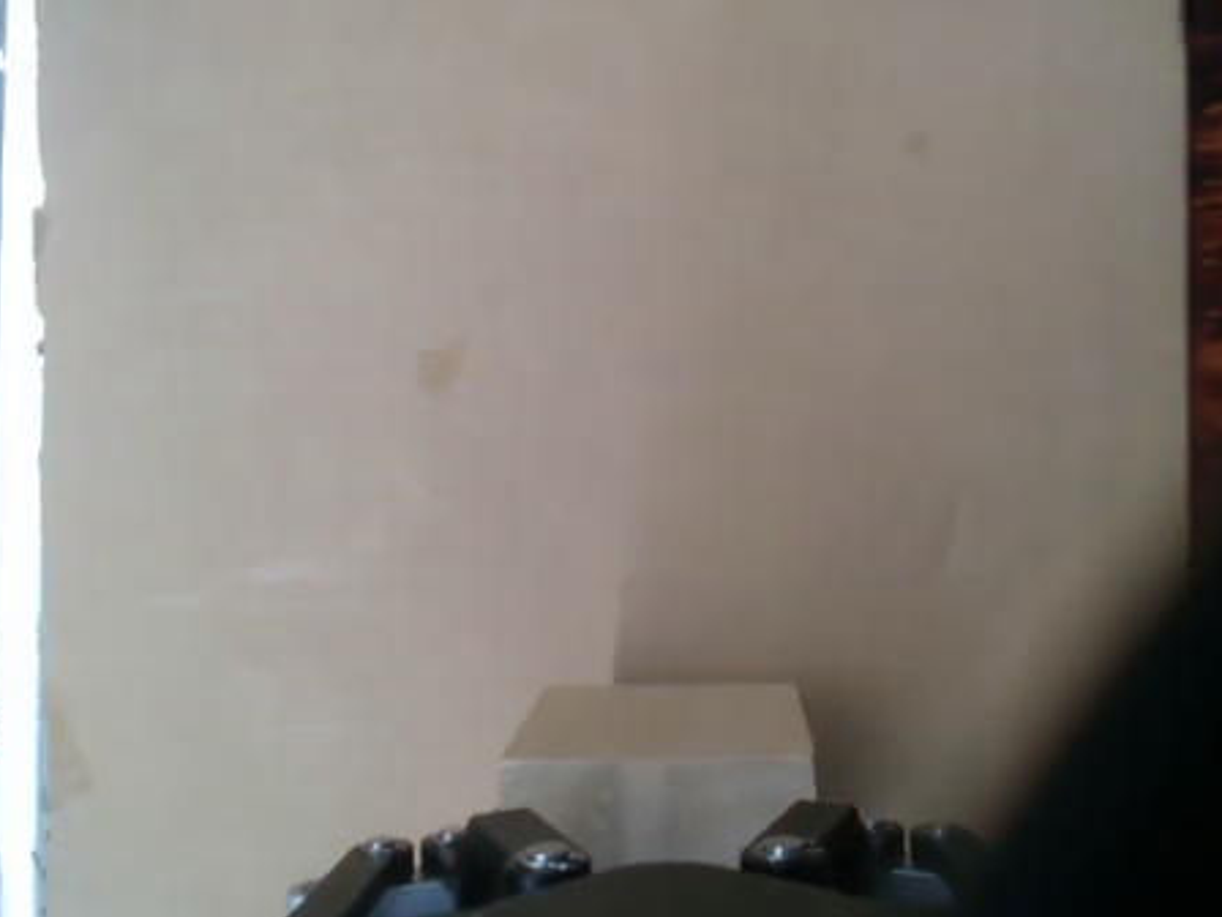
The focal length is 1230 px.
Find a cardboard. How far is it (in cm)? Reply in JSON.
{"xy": [615, 356], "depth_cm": 31.3}
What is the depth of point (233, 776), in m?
0.32
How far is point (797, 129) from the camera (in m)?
0.31
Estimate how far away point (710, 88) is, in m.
0.31
